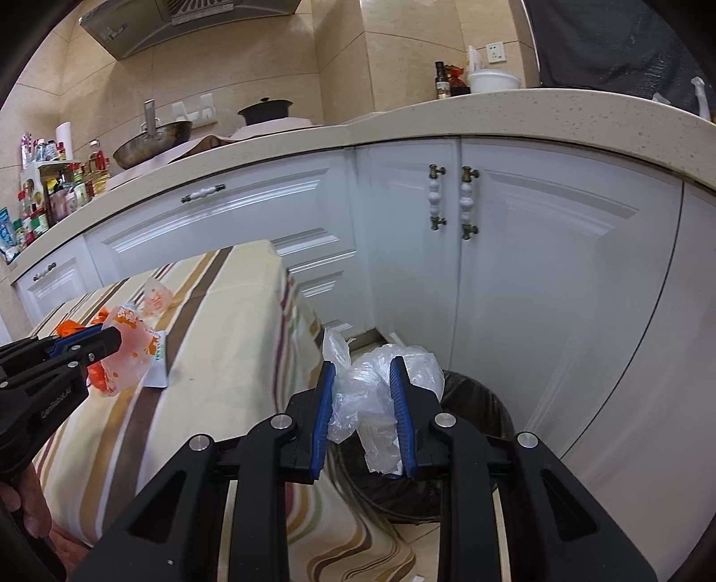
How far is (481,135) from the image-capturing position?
32.1 centimetres

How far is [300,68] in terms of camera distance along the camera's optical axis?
0.911m

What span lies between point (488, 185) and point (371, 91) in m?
0.607

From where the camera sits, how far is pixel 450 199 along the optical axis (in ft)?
1.429

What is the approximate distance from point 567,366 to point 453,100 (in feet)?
1.372

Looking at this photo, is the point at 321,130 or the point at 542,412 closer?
the point at 542,412

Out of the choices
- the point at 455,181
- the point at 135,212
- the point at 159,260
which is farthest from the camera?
the point at 159,260

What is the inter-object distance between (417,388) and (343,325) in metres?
0.860

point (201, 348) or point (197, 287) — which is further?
point (197, 287)

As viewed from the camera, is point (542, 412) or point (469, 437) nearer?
point (469, 437)

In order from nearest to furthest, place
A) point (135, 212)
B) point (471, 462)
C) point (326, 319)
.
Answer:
point (471, 462) < point (135, 212) < point (326, 319)

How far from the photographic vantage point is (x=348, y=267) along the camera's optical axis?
2.798 feet

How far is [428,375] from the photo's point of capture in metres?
0.132

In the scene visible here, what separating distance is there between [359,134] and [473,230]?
40.4cm

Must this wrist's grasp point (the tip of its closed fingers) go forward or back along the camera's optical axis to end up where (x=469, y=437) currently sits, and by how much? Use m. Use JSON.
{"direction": "back", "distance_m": 0.061}

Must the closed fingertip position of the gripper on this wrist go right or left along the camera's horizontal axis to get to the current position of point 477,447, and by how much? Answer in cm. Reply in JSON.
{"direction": "right", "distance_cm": 3.1}

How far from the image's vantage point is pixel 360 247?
0.838 meters

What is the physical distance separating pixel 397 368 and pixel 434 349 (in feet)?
1.898

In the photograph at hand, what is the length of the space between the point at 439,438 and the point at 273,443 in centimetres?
4.8

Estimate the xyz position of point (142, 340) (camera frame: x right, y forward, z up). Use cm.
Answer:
(-16.0, 15.2, -2.9)

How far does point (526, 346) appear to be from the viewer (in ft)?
1.251

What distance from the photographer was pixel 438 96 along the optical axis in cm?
68.3

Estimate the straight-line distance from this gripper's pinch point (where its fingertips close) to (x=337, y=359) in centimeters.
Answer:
1.6

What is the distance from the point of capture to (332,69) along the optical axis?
2.717ft

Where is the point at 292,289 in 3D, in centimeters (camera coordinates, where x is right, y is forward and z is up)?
(-10.5, 40.8, 1.7)

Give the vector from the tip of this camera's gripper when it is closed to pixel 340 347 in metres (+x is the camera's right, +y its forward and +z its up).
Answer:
(-0.012, 0.013, 0.012)

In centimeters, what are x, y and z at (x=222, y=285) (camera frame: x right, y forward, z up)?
(-18.8, 33.7, 2.1)
